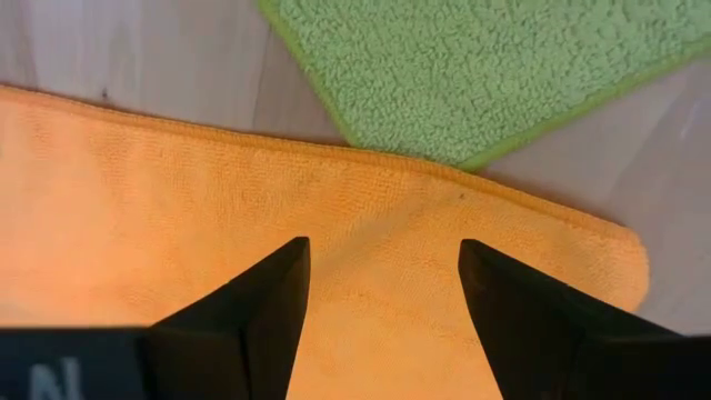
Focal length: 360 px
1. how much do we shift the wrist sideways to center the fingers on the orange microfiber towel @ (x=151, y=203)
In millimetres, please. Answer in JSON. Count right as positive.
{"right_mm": -105}
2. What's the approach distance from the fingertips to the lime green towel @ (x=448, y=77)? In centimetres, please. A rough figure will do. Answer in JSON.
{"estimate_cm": 4}
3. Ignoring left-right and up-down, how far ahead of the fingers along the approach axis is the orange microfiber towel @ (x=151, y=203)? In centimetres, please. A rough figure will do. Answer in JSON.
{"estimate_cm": 6}
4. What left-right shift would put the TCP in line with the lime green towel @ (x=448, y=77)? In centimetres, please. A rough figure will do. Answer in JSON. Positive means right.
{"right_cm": 2}
